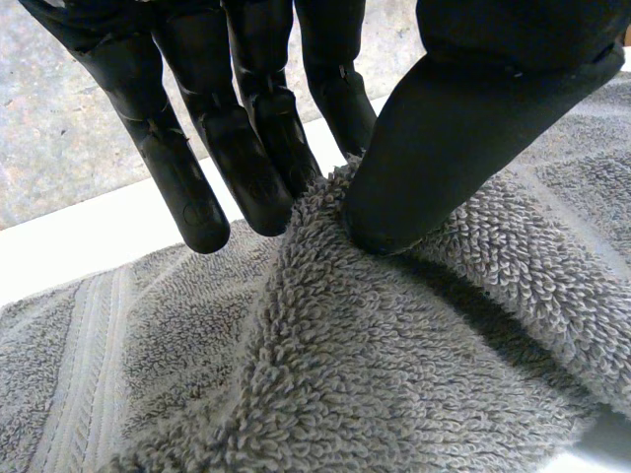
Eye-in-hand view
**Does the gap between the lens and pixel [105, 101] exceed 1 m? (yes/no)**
No

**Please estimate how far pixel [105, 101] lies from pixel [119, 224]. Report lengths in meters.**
0.219

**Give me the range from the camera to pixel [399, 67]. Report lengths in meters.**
0.775

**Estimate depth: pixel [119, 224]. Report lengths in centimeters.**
44.9

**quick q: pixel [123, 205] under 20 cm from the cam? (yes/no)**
No

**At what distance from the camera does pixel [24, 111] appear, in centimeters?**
50.8

